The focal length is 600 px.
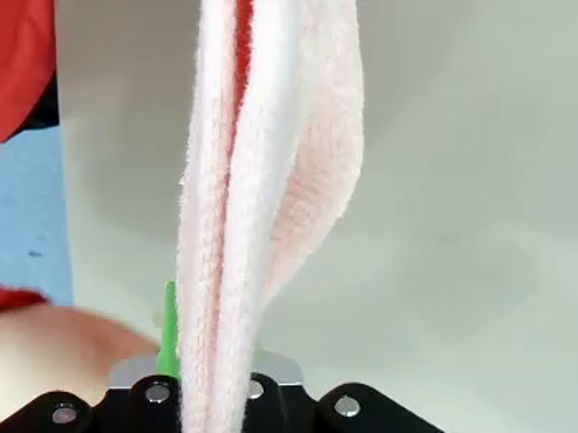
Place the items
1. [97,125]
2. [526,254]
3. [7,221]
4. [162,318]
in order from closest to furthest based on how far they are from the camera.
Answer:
[526,254] < [97,125] < [162,318] < [7,221]

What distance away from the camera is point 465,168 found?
49.1 centimetres

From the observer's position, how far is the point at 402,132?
0.492 meters

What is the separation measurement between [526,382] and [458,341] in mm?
86

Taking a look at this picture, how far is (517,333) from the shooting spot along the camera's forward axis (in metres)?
0.526

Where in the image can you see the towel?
[261,117]

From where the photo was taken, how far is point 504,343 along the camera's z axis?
531mm

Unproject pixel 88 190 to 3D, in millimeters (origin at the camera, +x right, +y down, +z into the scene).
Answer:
(-198, -24, 569)

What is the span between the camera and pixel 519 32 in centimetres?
44.8

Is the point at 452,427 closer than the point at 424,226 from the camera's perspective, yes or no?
No

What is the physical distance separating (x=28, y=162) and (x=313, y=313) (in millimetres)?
1293

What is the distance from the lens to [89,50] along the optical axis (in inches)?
20.61

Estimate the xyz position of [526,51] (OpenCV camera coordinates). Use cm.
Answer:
(19.7, -12.9, 45.2)

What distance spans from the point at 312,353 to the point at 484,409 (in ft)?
0.604

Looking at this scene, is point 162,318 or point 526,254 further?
point 162,318

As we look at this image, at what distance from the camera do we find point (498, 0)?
0.444 metres

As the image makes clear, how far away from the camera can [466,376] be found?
54.9cm

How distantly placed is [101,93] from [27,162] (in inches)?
46.70
